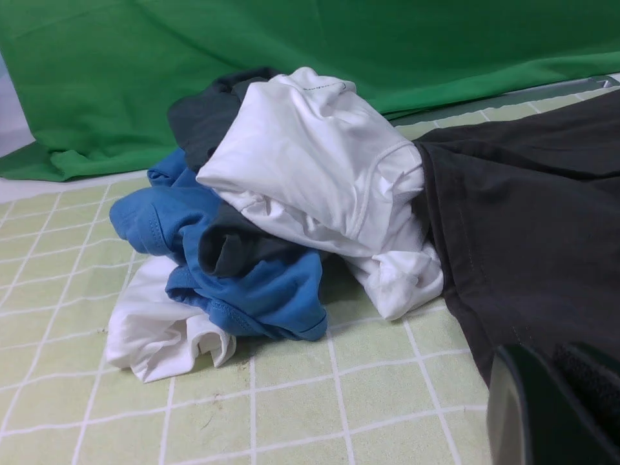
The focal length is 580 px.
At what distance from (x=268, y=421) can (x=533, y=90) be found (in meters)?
0.465

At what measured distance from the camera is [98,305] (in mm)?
422

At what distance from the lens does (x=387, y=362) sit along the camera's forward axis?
328 millimetres

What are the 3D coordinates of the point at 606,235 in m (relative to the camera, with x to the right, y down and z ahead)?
(0.188, 0.002, 0.371)

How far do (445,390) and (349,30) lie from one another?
0.405m

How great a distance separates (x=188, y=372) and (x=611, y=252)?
27.0 cm

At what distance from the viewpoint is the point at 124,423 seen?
0.325 m

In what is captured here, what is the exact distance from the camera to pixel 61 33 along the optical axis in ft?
1.885

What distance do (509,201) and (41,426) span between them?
13.16 inches

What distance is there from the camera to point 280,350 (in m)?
0.352

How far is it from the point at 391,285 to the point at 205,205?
12.3 cm

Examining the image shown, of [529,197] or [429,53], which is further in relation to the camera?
[429,53]

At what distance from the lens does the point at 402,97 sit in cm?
61.6

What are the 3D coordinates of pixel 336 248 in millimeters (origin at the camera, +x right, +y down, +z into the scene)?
(16, 10, 362)

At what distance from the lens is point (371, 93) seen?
621 mm

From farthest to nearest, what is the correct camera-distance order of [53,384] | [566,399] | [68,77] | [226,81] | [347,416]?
[68,77] > [226,81] > [53,384] > [347,416] > [566,399]

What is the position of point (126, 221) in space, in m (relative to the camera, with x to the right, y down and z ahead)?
(-0.113, -0.007, 0.362)

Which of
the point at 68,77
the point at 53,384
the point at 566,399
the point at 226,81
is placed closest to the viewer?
the point at 566,399

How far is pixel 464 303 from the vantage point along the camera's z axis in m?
0.355

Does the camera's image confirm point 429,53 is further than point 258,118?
Yes

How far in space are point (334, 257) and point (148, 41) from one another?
1.045 feet

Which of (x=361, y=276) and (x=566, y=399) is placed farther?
(x=361, y=276)

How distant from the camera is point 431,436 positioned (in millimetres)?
283
